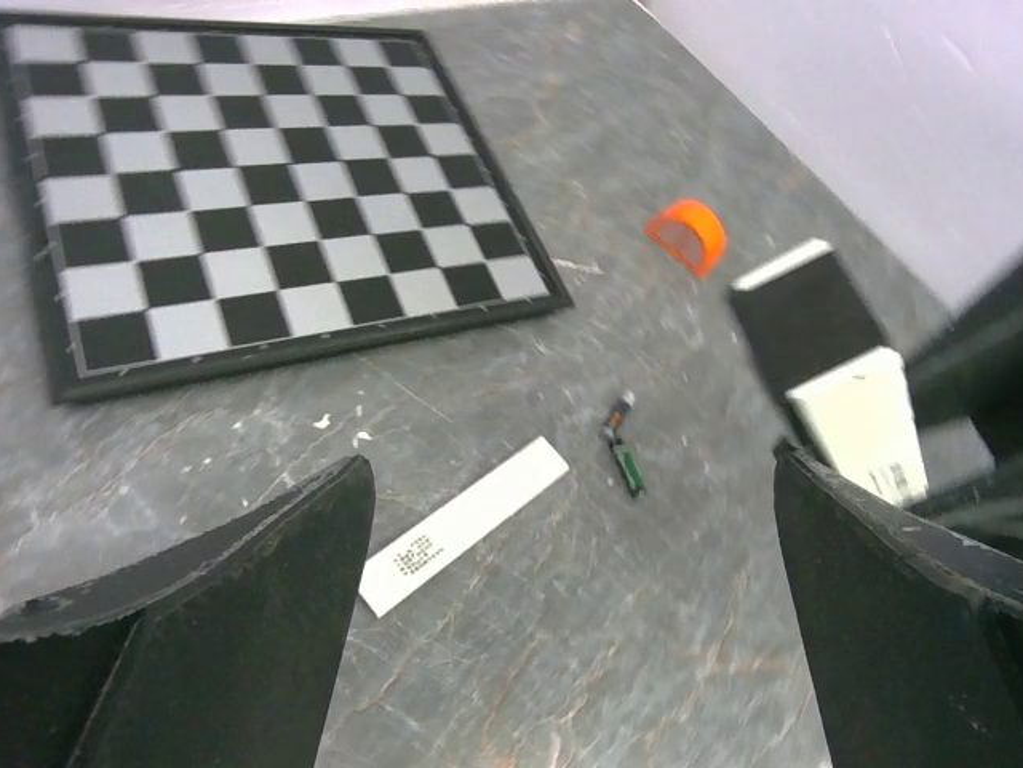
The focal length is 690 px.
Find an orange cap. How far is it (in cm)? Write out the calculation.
Position in the image: (686, 231)
Edges: (665, 208), (717, 260)
Span in the image = √((717 − 665)² + (260 − 208)²) = 74 px
True span ≈ 6.2 cm
Distance from the camera = focal length × true span / span in the image = 690 × 6.2 / 74 = 57.8 cm
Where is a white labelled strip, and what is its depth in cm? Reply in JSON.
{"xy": [445, 535], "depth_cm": 39.6}
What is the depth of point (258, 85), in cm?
51.0
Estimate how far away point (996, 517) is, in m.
0.179
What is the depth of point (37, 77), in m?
0.445
